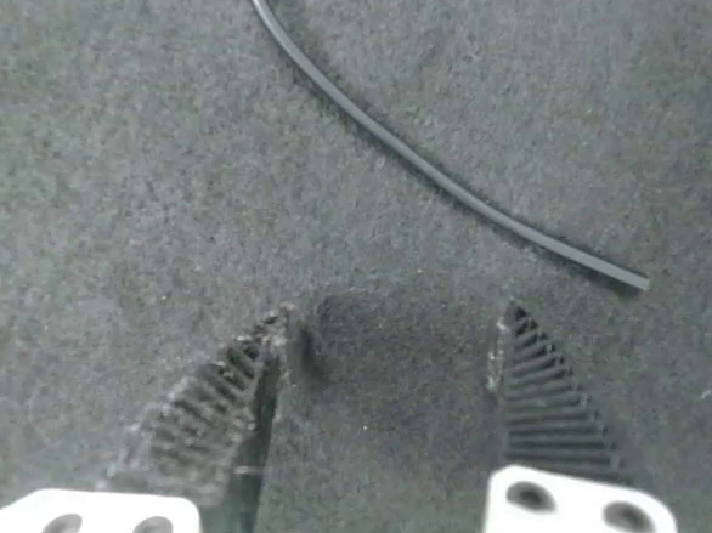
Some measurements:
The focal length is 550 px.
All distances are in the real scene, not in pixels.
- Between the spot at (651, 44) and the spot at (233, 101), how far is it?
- It comes to 9.6cm.
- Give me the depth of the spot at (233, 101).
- Approximately 12.5cm.
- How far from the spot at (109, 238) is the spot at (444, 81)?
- roughly 8.6cm
